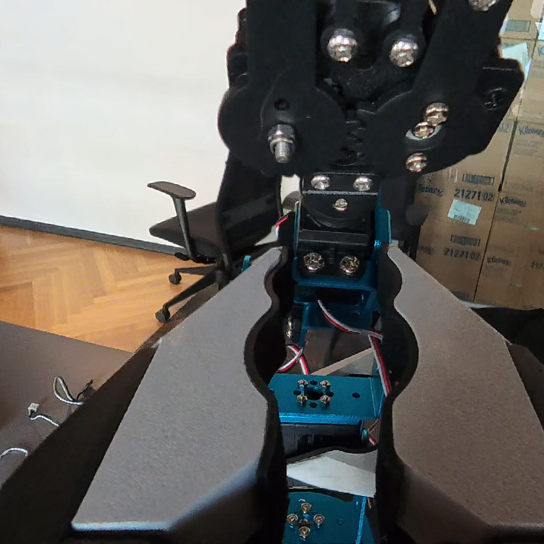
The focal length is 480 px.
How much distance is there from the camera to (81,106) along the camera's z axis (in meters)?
2.925

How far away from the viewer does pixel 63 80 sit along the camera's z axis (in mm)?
2897

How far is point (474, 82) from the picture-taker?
3.76 inches

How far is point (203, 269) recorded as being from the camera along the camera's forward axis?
2795mm

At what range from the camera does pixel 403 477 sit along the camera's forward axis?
0.219ft

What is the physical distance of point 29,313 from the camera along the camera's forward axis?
261.0 centimetres

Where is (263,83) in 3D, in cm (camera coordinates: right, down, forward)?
(-0.1, -3.8, 10.1)

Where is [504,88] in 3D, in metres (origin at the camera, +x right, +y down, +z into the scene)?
(0.051, -0.039, 0.099)

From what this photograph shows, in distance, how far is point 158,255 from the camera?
3175 mm

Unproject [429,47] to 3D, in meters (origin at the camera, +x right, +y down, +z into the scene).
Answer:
(0.031, -0.043, 0.090)

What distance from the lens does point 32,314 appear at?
2594 mm

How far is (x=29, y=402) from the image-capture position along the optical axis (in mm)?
549
